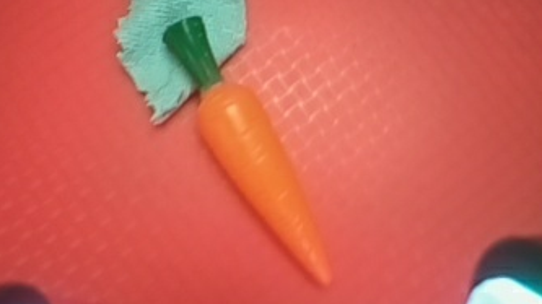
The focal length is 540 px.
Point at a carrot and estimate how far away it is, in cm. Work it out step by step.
Position in the image: (236, 130)
Endpoints: (174, 23), (327, 284)
Apparent span = √((327 - 174)² + (284 - 23)²) = 303 px
True span ≈ 12.8 cm
Distance = focal length × true span / apparent span = 540 × 12.8 / 303 = 22.8 cm
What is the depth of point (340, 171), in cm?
24.6
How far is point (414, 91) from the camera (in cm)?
25.5
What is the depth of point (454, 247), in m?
0.24
